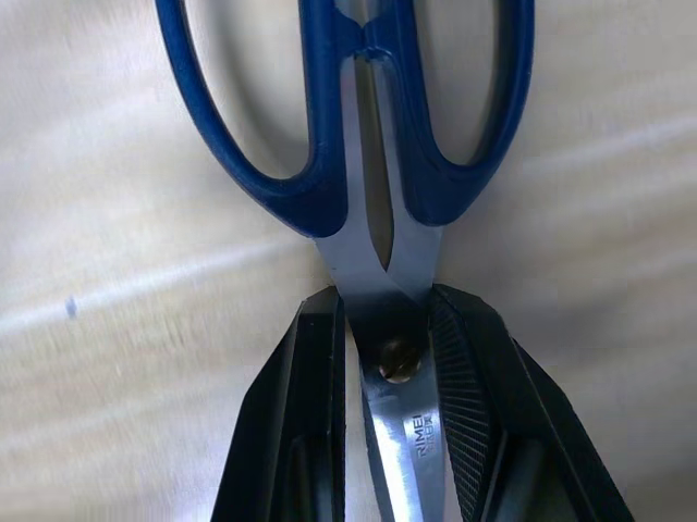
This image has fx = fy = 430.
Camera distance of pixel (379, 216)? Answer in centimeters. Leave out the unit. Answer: 9.3
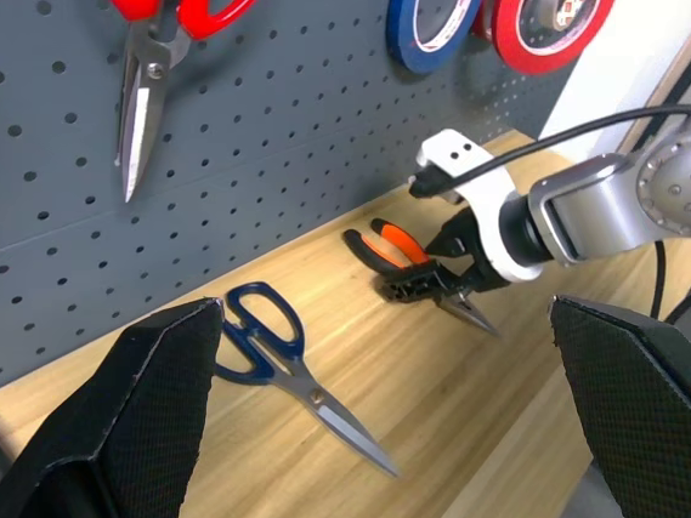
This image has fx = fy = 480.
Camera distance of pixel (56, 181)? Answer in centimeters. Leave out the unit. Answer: 23.7
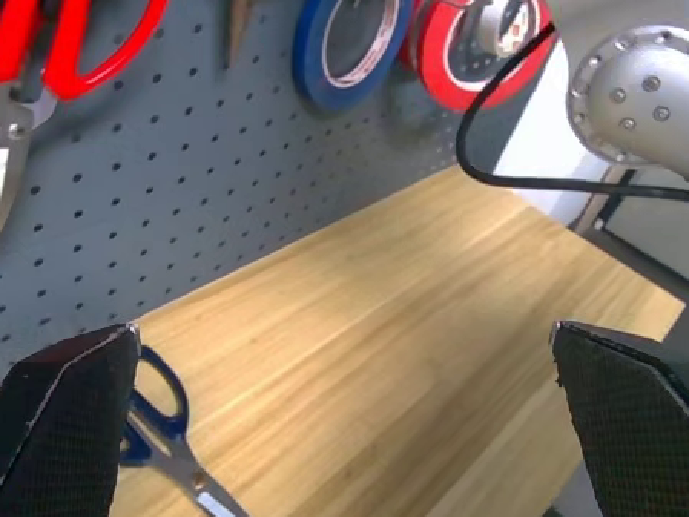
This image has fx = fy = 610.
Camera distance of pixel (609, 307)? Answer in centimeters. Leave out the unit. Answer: 58.0
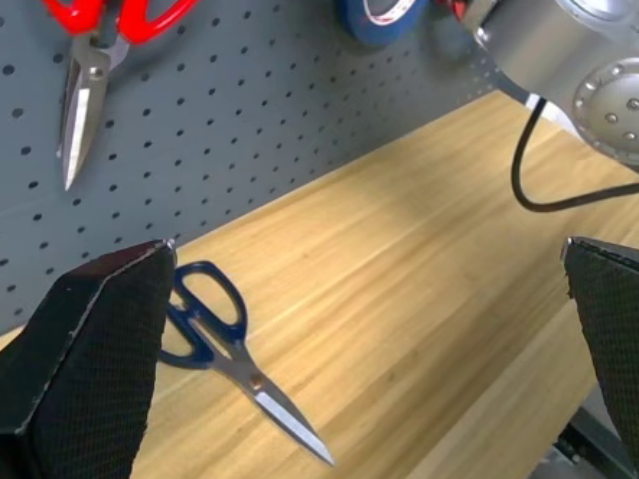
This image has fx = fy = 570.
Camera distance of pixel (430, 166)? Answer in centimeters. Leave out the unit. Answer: 56.8
